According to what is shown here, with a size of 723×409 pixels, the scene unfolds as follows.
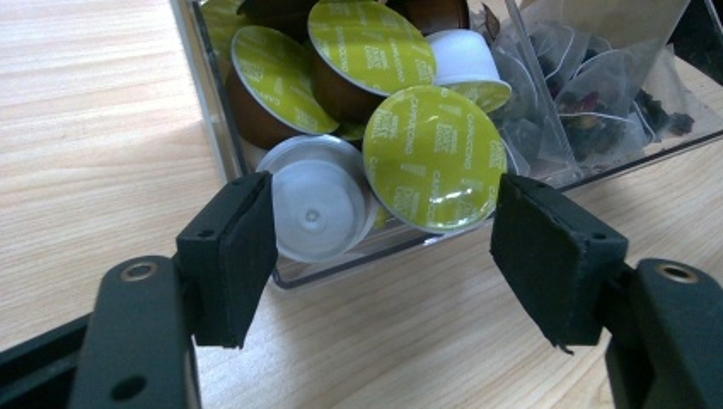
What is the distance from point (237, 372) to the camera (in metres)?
0.162

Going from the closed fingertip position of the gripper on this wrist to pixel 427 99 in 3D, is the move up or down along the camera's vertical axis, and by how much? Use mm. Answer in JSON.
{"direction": "up", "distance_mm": 32}

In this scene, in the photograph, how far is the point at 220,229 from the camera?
7.2cm

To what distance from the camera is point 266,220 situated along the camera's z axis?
94 mm

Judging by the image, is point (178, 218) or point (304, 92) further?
point (178, 218)

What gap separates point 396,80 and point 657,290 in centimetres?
10.0

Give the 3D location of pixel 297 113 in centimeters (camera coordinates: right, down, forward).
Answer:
(-2.5, -3.5, 14.2)

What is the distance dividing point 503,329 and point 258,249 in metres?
0.150

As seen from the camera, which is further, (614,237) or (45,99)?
(45,99)

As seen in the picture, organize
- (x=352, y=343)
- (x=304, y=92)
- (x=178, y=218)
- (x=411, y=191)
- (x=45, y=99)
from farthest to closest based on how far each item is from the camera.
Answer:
(x=45, y=99), (x=178, y=218), (x=352, y=343), (x=304, y=92), (x=411, y=191)

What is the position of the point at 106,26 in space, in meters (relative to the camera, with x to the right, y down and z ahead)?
(-0.204, -0.143, 0.294)

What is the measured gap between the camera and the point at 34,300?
0.551 feet

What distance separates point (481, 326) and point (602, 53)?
171 mm

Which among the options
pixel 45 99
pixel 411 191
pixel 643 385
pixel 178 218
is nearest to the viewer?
pixel 643 385

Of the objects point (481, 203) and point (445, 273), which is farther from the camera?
point (445, 273)

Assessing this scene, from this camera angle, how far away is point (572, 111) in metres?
0.181

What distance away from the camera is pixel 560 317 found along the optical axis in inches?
3.07

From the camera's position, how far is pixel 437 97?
131 mm

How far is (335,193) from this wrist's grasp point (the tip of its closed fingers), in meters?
0.024

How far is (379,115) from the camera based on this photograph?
0.125m

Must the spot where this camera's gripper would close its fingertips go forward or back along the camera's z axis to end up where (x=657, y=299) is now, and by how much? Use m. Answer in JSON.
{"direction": "back", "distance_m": 0.048}

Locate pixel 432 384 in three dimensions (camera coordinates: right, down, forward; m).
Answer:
(0.032, 0.082, 0.169)

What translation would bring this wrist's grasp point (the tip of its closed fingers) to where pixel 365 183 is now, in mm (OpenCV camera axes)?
(-3, -3, 24)

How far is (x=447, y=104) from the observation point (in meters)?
0.132

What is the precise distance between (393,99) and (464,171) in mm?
35

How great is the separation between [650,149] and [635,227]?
0.212 ft

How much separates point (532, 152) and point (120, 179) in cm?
22.5
